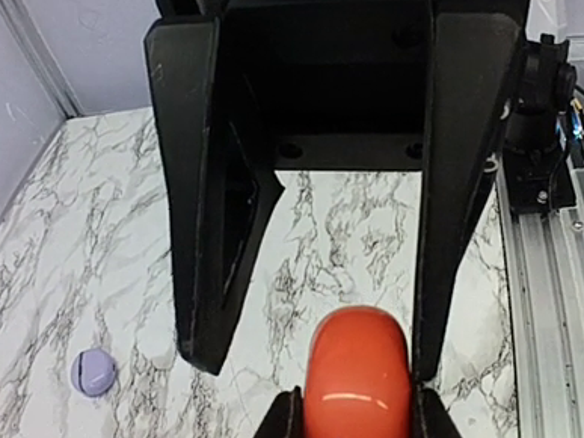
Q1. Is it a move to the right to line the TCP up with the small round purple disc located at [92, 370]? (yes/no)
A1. no

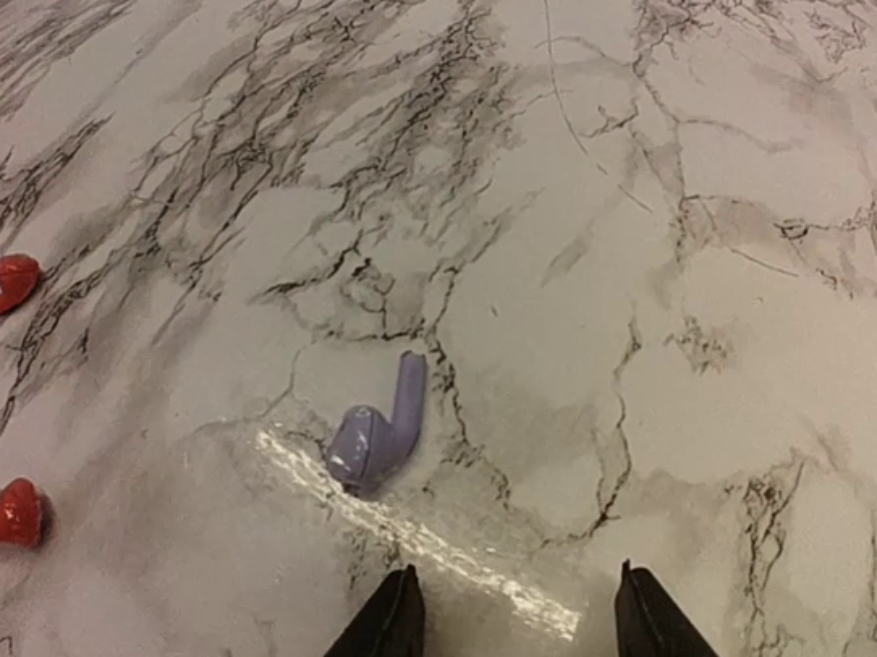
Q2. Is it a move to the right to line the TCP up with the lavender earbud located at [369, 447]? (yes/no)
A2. no

